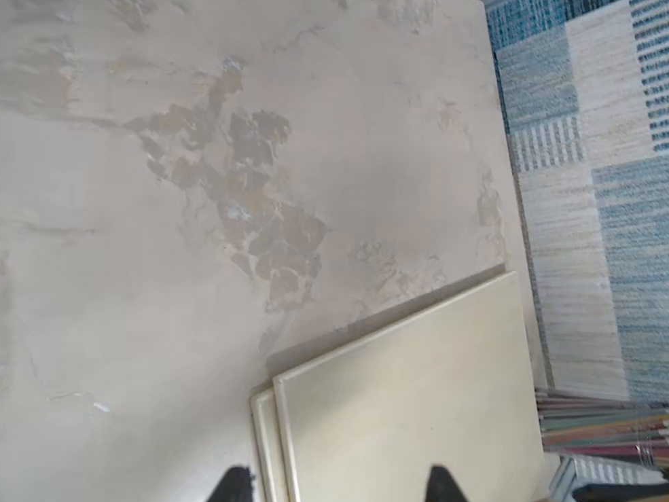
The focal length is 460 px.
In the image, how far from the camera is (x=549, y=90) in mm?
718

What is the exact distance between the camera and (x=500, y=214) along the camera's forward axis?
638 millimetres

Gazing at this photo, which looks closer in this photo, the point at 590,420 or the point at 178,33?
the point at 178,33

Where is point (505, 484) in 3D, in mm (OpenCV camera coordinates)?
(209, 266, 563)

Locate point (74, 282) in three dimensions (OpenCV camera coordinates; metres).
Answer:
(-0.136, 0.015, 0.243)

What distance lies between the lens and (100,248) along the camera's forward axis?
253mm

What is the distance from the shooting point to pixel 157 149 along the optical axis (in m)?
0.281

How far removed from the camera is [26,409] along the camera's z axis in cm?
22.4

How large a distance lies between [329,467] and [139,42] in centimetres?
30.6

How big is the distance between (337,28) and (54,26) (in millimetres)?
245

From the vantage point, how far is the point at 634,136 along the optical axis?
0.650 m

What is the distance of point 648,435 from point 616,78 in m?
0.463

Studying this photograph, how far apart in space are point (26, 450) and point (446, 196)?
0.441 metres

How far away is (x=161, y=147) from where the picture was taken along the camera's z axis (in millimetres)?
283

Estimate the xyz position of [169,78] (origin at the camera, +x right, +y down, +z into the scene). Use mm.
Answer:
(-106, -105, 292)

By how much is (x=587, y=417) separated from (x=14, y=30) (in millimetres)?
712

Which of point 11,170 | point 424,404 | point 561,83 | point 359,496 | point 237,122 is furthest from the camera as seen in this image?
point 561,83

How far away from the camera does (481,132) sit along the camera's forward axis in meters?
0.622

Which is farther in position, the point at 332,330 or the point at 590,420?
the point at 590,420

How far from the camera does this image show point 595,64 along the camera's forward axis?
26.36 inches

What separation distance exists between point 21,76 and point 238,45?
0.147 meters

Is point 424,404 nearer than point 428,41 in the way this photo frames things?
Yes

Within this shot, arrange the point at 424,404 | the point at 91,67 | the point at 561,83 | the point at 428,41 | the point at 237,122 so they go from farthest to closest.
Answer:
the point at 561,83 → the point at 428,41 → the point at 424,404 → the point at 237,122 → the point at 91,67
